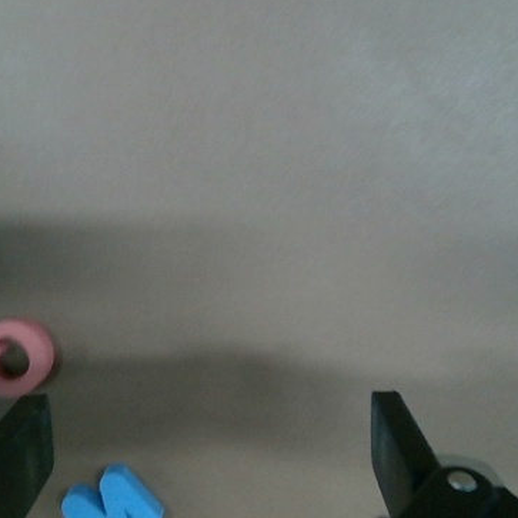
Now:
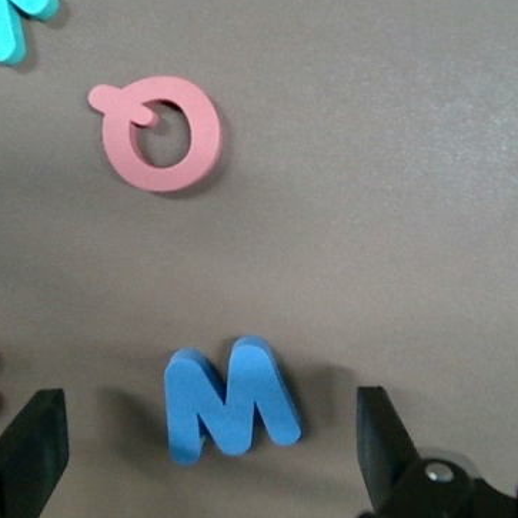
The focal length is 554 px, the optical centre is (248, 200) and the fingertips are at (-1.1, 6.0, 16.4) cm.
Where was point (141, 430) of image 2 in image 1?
out of view
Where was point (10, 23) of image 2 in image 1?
out of view
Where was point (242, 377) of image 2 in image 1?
[111, 495]
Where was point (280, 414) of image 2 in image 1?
[143, 513]
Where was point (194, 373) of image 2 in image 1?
[81, 502]
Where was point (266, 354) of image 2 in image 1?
[123, 477]
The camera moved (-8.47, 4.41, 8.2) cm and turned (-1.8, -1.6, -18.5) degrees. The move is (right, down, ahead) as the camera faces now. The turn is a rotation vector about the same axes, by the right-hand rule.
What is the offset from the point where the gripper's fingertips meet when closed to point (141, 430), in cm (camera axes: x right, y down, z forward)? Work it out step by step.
Same point in image 1: out of view, so can't triangulate
Estimated depth ≈ 16.4 cm
Right of the camera = (x − centre x) × depth ÷ focal length = (141 − 248) × 16.4 ÷ 554 = -3.2 cm
Down from the camera = (y − centre y) × depth ÷ focal length = (430 − 200) × 16.4 ÷ 554 = 6.8 cm
Offset = (right, down, depth) − fingertips = (-3.2, 6.8, 16.4) − (-1.1, 6.0, 16.4) = (-2.1, 0.8, 0.0) cm
Between the fingers? maybe
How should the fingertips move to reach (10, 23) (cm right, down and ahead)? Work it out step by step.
Same point in image 1: out of view, so can't triangulate
Estimated depth ≈ 15.1 cm
Right of the camera = (x − centre x) × depth ÷ focal length = (10 − 248) × 15.1 ÷ 554 = -6.5 cm
Down from the camera = (y − centre y) × depth ÷ focal length = (23 − 200) × 15.1 ÷ 554 = -4.8 cm
Offset = (right, down, depth) − fingertips = (-6.5, -4.8, 15.1) − (-1.1, 6.0, 16.4) = (-5.4, -10.8, -1.3) cm
Between the fingers? no
